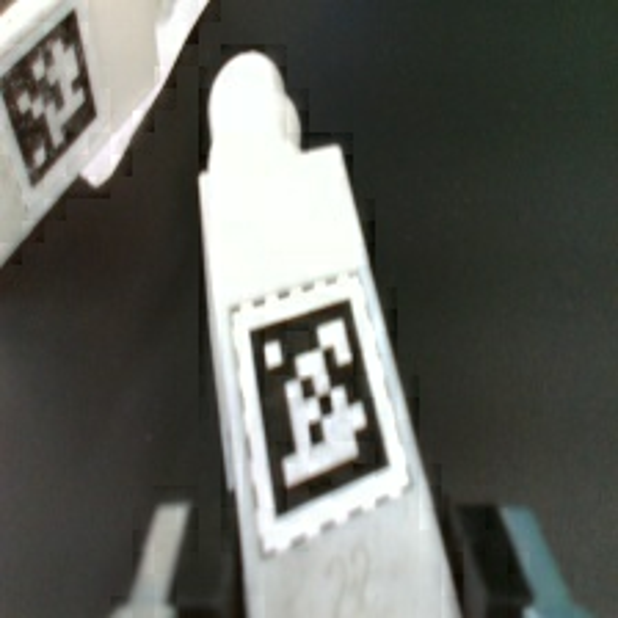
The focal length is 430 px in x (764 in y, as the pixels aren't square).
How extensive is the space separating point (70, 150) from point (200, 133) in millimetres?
34

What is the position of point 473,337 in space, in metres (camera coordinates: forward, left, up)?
(0.121, -0.044, -0.005)

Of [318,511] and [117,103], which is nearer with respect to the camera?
[318,511]

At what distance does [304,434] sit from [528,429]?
72 mm

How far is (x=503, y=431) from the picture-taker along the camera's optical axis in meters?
0.113

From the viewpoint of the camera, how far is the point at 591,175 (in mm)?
150

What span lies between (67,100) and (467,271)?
4.38 inches

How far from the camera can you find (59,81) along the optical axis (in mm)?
106

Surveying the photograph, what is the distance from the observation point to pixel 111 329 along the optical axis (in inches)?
4.20

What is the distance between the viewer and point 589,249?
13.8 cm

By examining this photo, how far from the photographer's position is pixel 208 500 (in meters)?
0.096

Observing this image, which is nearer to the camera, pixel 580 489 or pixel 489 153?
pixel 580 489

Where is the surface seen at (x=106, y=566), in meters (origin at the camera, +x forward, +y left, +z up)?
(0.089, 0.042, -0.030)

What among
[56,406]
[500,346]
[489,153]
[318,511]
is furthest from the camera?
[489,153]

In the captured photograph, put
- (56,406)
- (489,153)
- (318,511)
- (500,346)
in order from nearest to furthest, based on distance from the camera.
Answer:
(318,511) → (56,406) → (500,346) → (489,153)

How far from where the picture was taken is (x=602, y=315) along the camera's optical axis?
13.0 centimetres

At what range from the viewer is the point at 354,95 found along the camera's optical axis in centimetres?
14.6

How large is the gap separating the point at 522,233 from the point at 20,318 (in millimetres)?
140

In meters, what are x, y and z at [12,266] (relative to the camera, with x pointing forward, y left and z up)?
(0.108, 0.075, 0.005)

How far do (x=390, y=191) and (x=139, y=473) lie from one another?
0.083 m

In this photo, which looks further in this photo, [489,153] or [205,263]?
[489,153]

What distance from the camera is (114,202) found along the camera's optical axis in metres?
0.119

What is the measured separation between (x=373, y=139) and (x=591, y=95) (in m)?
0.090
